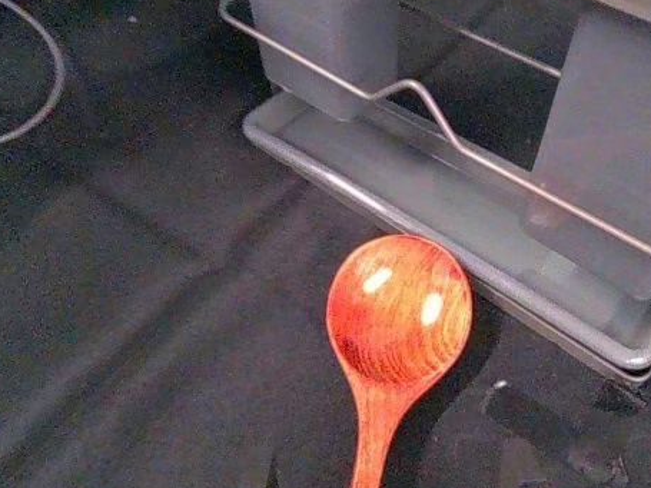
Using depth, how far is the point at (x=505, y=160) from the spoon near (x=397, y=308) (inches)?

The actual distance between the point at (x=505, y=160) and the spoon near (x=397, y=308) is close to 4.1 inches.

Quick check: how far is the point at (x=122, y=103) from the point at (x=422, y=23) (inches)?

The point at (x=122, y=103) and the point at (x=422, y=23) are 8.0 inches apart.

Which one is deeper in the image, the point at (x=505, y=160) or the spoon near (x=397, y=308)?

Of the spoon near (x=397, y=308) and the point at (x=505, y=160), the camera is farther from the point at (x=505, y=160).

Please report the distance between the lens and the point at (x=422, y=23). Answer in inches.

The distance between the lens and the point at (x=422, y=23) is 14.9 inches.

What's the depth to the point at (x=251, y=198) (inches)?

The z-distance from the camera to the point at (x=251, y=198) is 12.0 inches.

